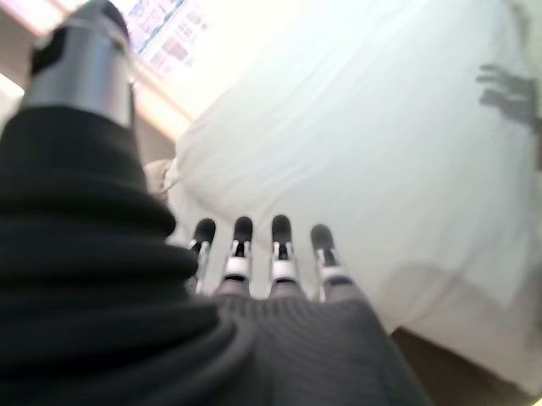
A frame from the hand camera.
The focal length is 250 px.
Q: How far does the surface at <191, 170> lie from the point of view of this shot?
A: 0.681 m
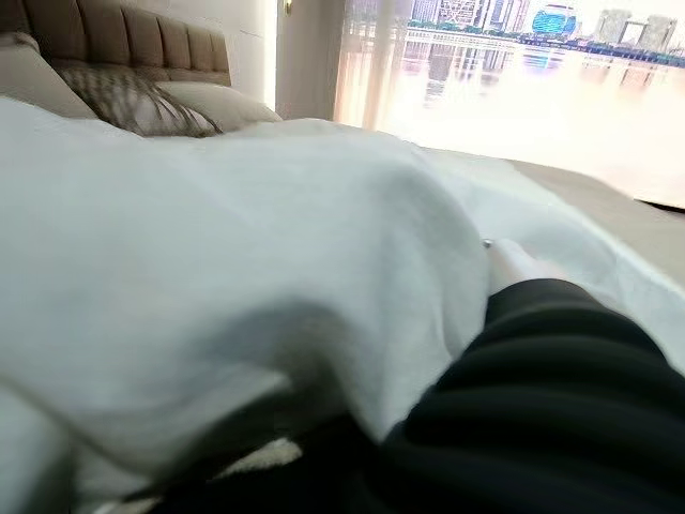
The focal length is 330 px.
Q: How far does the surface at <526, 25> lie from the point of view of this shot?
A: 2.079 m
